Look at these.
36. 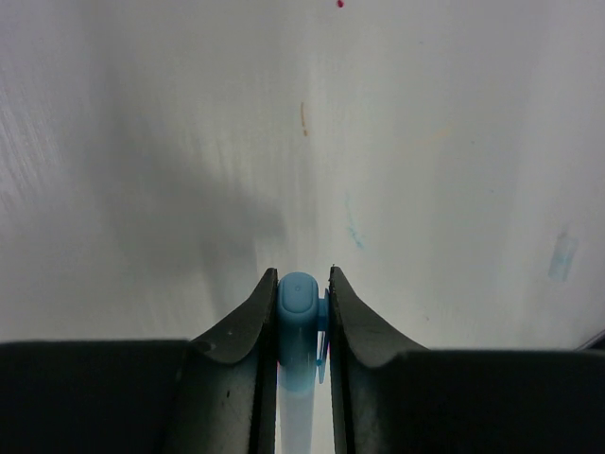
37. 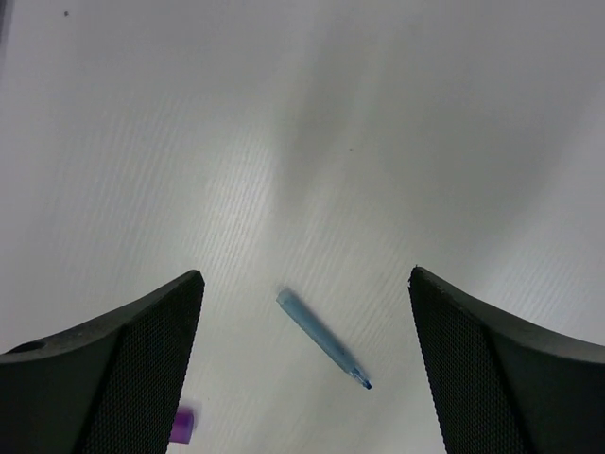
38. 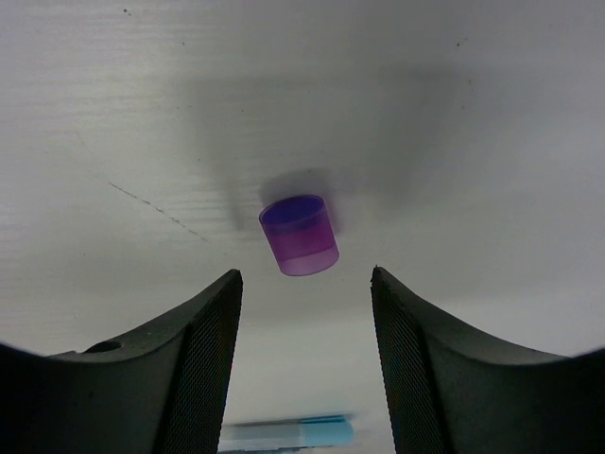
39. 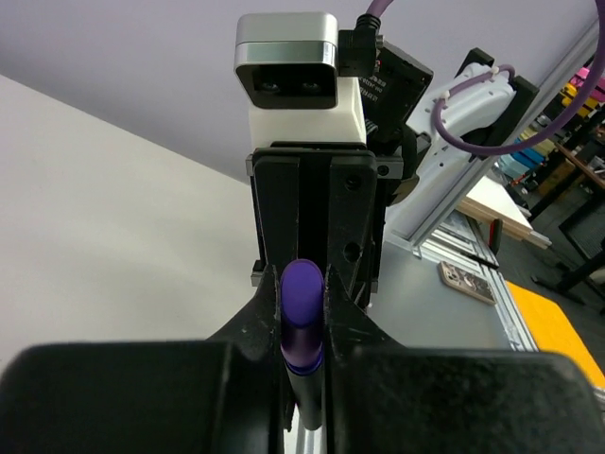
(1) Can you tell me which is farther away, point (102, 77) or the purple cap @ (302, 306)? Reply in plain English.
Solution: That would be point (102, 77).
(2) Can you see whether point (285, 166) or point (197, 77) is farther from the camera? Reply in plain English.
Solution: It's point (197, 77).
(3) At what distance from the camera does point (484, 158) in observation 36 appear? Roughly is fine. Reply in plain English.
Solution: It's 22 cm away.
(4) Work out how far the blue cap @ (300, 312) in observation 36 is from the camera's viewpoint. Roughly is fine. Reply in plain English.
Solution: Roughly 11 cm.
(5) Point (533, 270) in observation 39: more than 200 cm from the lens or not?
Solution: yep
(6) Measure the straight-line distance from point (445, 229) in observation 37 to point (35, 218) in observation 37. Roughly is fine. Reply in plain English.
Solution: It's about 29 cm.
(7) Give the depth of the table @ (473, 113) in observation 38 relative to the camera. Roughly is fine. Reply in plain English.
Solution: Around 13 cm.
